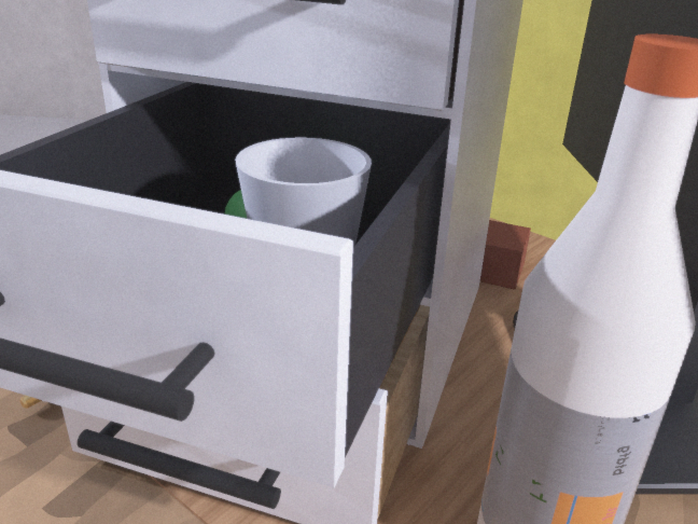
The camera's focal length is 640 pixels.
Say how far the block at (504,253) is from point (491,300).
=> ~0.049m
What is the distance between the camera and the bottle at (603,318)?
=> Its depth is about 0.257m.
In this picture, how far from the camera is the block at (504,253)?
=> 0.637m or so.
Is point (415,414) nearer to the camera than point (491,300), or the other way round?
=> That's point (415,414).
Depth reading at point (546,478)?
=> Roughly 0.301m.
Point (331,60) is how far from the camera?
=> The depth is 0.337m.
Find the distance between point (289,455) and the camera.
=> Its depth is about 0.265m.
Please determine how far apart point (546,478) and the bottle at (603,318) are.
=> Straight line: 0.092m.
